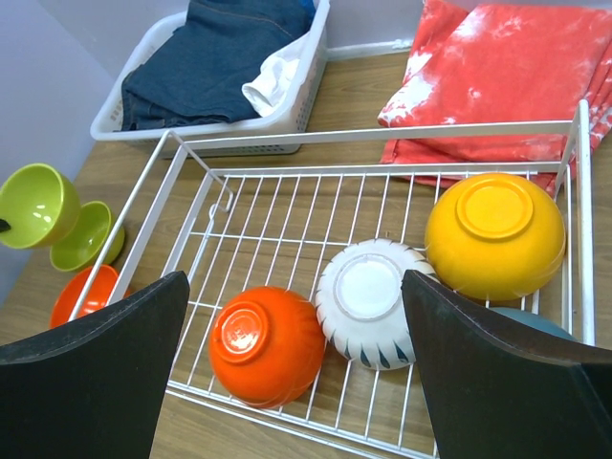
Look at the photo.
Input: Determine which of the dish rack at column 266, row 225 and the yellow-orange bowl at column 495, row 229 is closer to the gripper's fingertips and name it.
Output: The yellow-orange bowl
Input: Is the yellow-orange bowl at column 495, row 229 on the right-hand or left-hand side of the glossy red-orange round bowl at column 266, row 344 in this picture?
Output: Right
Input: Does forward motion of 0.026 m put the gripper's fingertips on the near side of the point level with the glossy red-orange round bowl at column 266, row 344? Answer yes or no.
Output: Yes
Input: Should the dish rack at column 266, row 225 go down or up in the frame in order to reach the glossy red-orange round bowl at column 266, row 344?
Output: Down
